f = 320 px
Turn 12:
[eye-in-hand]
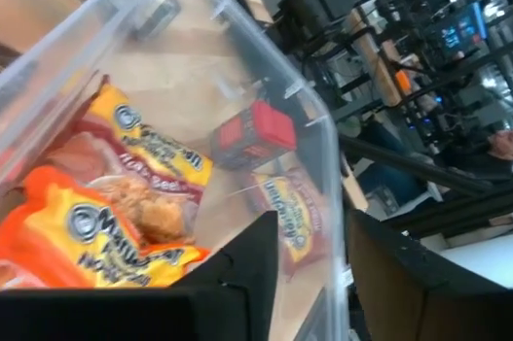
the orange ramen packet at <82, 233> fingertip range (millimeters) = 148
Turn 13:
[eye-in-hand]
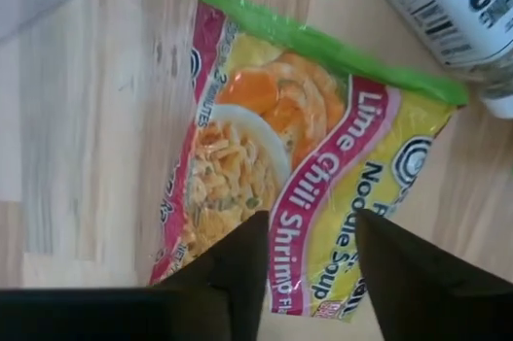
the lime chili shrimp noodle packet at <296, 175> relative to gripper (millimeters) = 7 left, 6 up, 30 forward
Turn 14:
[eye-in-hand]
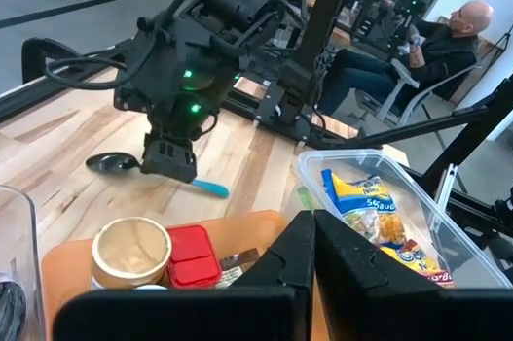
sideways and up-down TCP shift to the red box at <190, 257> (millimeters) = 103 left, 127 down
